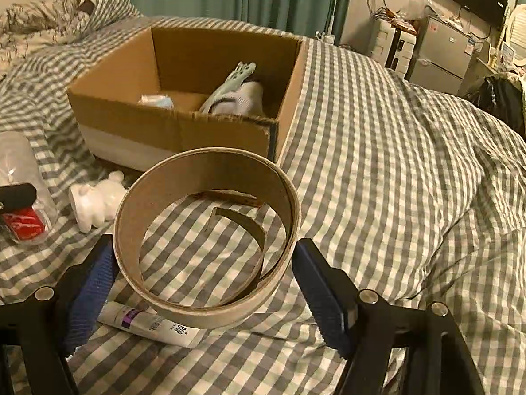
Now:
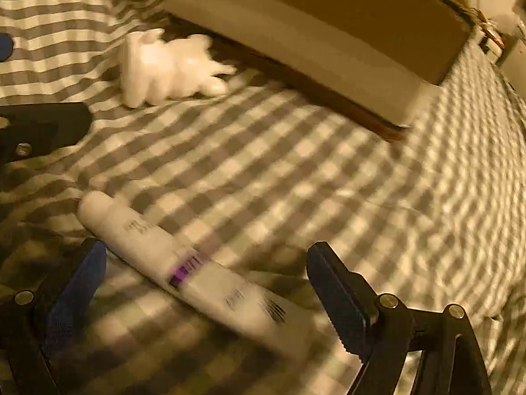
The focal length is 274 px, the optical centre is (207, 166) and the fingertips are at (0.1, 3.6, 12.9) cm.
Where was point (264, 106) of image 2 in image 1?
[164, 213]
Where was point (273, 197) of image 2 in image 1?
[176, 270]
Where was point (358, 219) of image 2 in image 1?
[232, 270]
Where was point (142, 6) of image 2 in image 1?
[73, 148]
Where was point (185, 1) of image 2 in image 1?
[97, 147]
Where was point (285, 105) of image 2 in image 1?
[176, 209]
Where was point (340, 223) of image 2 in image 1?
[220, 275]
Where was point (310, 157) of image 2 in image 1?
[196, 241]
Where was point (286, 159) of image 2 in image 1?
[180, 246]
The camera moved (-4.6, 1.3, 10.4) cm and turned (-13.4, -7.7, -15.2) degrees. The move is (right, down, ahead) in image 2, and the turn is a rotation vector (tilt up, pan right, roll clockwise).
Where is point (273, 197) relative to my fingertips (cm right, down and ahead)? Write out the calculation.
Match in image 1: (176, 270)
Lens distortion: too large to triangulate
Estimated depth ≈ 13.9 cm
Right of the camera = (x − centre x) × depth / focal length = (273 − 207) × 13.9 / 274 = 3.3 cm
Down from the camera = (y − centre y) × depth / focal length = (197 − 166) × 13.9 / 274 = 1.6 cm
Offset = (right, down, depth) − fingertips = (3.3, 1.6, 13.9) − (0.1, 3.6, 12.9) = (3.2, -2.0, 1.0) cm
Is that point where the fingertips would close? maybe
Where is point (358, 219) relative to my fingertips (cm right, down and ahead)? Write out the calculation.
Match in image 1: (232, 270)
Lens distortion: too large to triangulate
Estimated depth ≈ 12.8 cm
Right of the camera ≈ 8.0 cm
Down from the camera ≈ 2.8 cm
Offset = (right, down, depth) − fingertips = (8.0, 2.8, 12.8) − (0.1, 3.6, 12.9) = (7.9, -0.8, -0.1) cm
Is that point where the fingertips would close? no
